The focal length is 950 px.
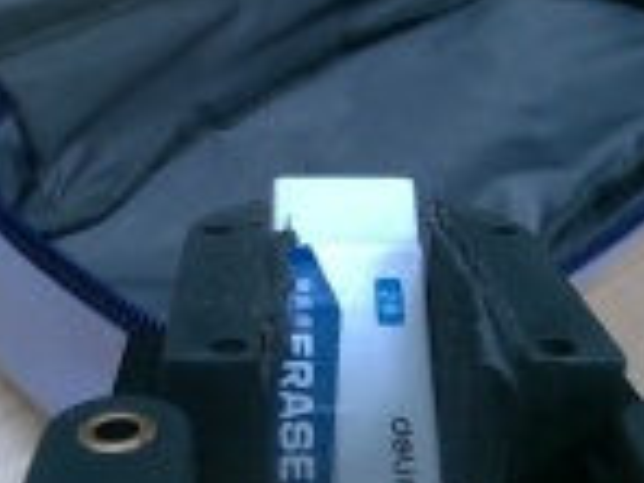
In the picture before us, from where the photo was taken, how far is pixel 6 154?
209 millimetres

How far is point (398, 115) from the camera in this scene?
0.252 m

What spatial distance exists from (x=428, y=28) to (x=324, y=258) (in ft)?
0.599

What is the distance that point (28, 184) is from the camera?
0.217m

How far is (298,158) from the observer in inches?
9.36

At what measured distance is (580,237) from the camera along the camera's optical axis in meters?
0.207

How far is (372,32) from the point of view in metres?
0.274

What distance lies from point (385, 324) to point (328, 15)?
17.9cm

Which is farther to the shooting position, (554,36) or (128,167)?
(554,36)

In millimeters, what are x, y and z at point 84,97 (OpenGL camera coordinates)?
(-57, 35, -223)

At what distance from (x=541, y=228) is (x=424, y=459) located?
126mm

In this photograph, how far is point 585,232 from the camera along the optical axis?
0.206m

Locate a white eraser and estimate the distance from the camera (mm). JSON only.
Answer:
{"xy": [358, 350], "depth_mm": 103}

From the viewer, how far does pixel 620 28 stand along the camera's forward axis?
28.4 cm

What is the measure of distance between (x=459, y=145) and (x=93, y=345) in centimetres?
12.1

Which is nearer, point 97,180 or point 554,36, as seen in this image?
point 97,180

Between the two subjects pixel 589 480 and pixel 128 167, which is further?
pixel 128 167

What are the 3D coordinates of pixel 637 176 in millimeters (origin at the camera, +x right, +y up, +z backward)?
(71, 15, -220)
